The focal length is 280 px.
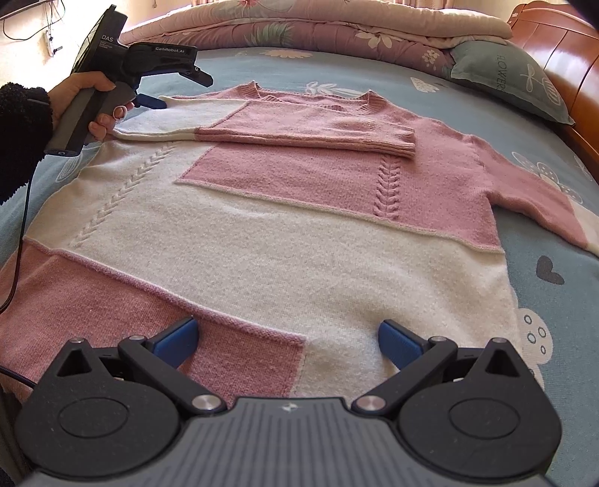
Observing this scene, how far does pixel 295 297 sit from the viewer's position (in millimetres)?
159

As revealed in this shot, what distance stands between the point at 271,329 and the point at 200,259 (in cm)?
6.7

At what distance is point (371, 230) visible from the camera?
7.62 inches

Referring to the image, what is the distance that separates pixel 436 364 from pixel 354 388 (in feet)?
0.230

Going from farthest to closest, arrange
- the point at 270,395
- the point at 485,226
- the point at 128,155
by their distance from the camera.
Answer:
the point at 128,155
the point at 485,226
the point at 270,395

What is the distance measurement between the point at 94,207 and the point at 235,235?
151 millimetres

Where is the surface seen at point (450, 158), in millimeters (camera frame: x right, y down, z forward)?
(180, -110, 260)

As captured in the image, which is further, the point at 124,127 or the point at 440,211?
the point at 124,127

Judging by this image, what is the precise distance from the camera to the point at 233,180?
0.734 ft

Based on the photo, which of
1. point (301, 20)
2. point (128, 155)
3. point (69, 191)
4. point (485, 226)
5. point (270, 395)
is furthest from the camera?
point (301, 20)

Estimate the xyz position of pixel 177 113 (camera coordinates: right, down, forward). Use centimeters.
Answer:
(-15.7, -20.2, 33.3)

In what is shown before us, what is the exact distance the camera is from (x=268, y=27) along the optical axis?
70.5 centimetres

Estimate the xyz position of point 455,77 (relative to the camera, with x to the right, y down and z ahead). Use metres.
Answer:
(0.453, -0.489, 0.539)

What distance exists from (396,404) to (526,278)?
0.684 feet

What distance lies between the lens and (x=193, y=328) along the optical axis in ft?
0.426

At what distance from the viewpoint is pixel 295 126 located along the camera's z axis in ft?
0.934

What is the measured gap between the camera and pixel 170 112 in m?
0.339

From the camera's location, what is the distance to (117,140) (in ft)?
0.904

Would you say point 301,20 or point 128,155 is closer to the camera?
point 128,155

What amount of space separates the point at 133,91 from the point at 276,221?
259 mm

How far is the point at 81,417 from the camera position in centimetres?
4.0

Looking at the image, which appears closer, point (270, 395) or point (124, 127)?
point (270, 395)

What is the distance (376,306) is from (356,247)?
1.78 inches
